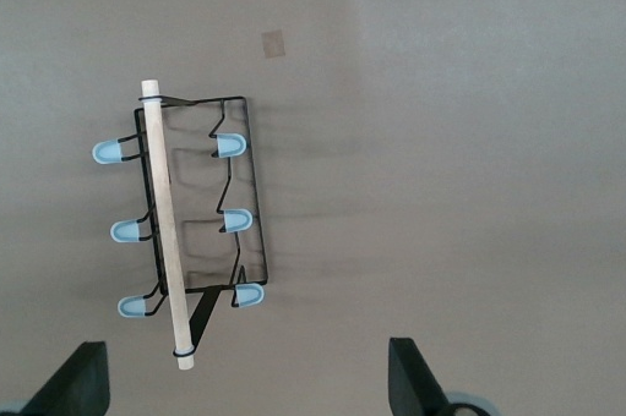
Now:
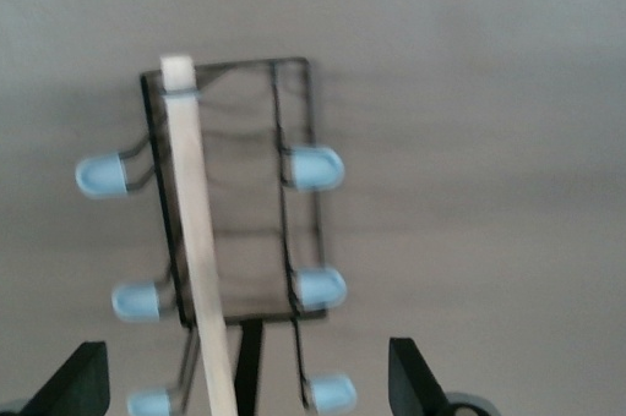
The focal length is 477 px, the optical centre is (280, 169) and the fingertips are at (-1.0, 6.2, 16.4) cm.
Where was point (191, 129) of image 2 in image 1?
[156, 117]
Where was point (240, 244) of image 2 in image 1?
[204, 230]
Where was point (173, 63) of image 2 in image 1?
[146, 82]
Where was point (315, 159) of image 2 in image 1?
[230, 139]
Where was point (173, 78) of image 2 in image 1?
[146, 91]
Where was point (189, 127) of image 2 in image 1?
[155, 116]
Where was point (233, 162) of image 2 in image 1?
[197, 168]
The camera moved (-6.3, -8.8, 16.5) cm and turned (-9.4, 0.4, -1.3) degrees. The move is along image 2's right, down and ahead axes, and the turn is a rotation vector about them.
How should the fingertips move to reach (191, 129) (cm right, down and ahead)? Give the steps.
Match in image 1: (156, 117)
Lens distortion: small
With the camera's turn undone = (156, 117) rotated by (9.4, -0.4, 1.3) degrees = (150, 32)
Disparity in y = 32 - 129 = -97 px
Pixels from centre = 32 - 169 = -137 px
Depth = (focal length · move down - pixels from centre · move ahead) / disparity = (477 · (-8.8) - (-137) · 16.5) / (-97) = (-4197.6 - (-2260.5)) / (-97) = -1937.1 / (-97) = 20.0 cm
Right of the camera = (x - centre x) · depth / focal length = (191 - 280) · 20.0 / 477 = -3.7 cm
Down from the camera = (y - centre y) · depth / focal length = (129 - 169) · 20.0 / 477 = -1.7 cm
From the fingertips = (right, down, depth) - fingertips = (-3.7, -1.7, 20.0) - (-1.0, 6.2, 16.4) = (-2.7, -7.9, 3.6) cm
Would the fingertips close on that exact spot? no
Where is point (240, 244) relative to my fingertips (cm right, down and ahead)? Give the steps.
Match in image 1: (204, 230)
Lens distortion: small
With the camera's turn undone = (204, 230) rotated by (9.4, -0.4, 1.3) degrees = (201, 150)
Disparity in y = 150 - 244 = -94 px
Pixels from centre = 150 - 169 = -19 px
Depth = (focal length · move down - pixels from centre · move ahead) / disparity = (477 · (-8.8) - (-19) · 16.5) / (-94) = (-4197.6 - (-313.5)) / (-94) = -3884.1 / (-94) = 41.3 cm
Right of the camera = (x - centre x) · depth / focal length = (240 - 280) · 41.3 / 477 = -3.5 cm
Down from the camera = (y - centre y) · depth / focal length = (244 - 169) · 41.3 / 477 = 6.5 cm
From the fingertips = (right, down, depth) - fingertips = (-3.5, 6.5, 41.3) - (-1.0, 6.2, 16.4) = (-2.5, 0.3, 24.9) cm
Would the fingertips close on that exact spot? no
